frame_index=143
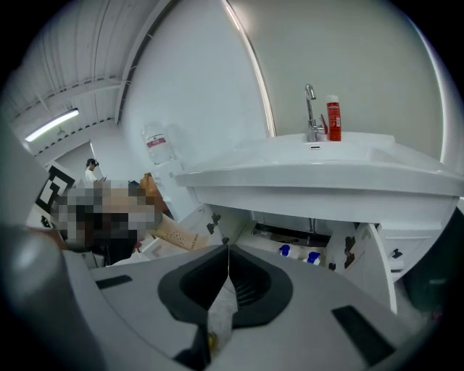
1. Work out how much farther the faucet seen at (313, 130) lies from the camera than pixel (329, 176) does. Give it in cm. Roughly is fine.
27 centimeters
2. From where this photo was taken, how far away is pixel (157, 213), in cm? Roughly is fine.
16 centimeters
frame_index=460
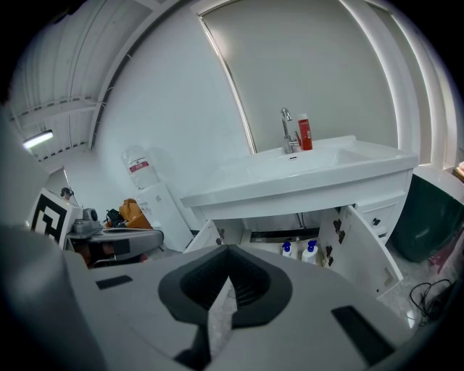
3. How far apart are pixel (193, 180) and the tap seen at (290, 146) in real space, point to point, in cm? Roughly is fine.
85 centimeters
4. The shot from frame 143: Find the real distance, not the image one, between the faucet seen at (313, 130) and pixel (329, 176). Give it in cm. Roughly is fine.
45 centimeters
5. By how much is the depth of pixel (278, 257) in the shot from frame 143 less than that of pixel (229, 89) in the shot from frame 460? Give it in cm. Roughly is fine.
53 centimeters
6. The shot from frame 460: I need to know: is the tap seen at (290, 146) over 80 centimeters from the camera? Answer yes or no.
No
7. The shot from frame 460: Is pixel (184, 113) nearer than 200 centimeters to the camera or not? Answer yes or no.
Yes
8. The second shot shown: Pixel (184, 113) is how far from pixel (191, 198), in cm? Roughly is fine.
82 centimeters
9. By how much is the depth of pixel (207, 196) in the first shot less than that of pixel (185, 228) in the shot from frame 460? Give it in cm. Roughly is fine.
87 centimeters
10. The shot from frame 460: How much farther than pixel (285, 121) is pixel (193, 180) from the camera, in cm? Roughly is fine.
47 centimeters
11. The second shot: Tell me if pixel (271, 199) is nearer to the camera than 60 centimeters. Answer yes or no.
Yes
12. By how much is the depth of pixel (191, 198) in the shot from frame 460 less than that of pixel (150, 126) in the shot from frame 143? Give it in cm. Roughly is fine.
53 centimeters
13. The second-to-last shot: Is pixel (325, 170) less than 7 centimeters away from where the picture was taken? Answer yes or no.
No
